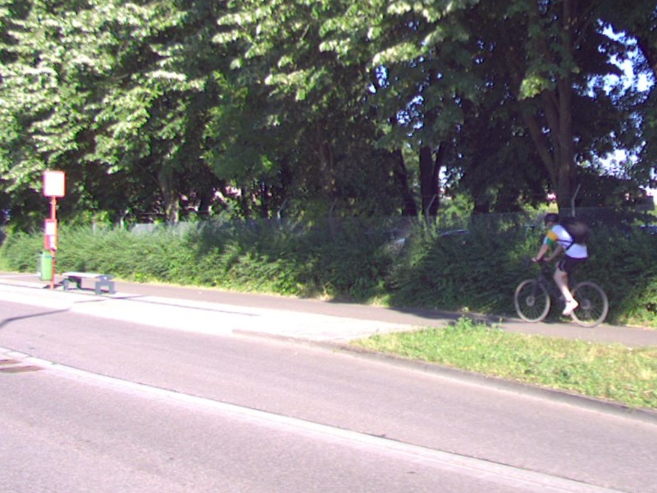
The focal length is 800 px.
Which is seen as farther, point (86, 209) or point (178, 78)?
point (86, 209)

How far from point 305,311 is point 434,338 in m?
4.60

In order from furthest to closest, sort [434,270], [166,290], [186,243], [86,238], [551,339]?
1. [86,238]
2. [186,243]
3. [166,290]
4. [434,270]
5. [551,339]

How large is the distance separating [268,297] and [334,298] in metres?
1.82

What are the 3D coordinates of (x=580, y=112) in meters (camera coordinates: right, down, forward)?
(5.56, -2.88, 16.96)

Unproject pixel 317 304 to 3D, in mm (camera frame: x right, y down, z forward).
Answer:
(-182, 1163, 16834)

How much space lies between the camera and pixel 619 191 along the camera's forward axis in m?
13.4

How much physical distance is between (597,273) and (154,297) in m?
11.1

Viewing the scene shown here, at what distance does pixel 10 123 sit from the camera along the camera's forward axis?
29.2 meters

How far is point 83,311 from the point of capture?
16911 millimetres

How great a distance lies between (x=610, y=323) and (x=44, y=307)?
39.9 ft

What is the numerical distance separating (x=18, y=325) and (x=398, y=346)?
26.6 feet

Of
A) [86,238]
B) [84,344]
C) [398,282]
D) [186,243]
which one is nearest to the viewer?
[84,344]

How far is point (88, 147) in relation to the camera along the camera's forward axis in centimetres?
3107

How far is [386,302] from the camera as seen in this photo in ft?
54.7

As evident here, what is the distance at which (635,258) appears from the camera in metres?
12.4

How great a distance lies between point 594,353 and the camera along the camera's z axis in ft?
31.0

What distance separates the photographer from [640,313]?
11.2m

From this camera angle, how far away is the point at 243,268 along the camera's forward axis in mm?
20810

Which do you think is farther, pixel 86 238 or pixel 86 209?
pixel 86 209

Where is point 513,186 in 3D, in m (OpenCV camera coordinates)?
(4.14, -1.32, 17.47)

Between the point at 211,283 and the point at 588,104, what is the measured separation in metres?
10.9
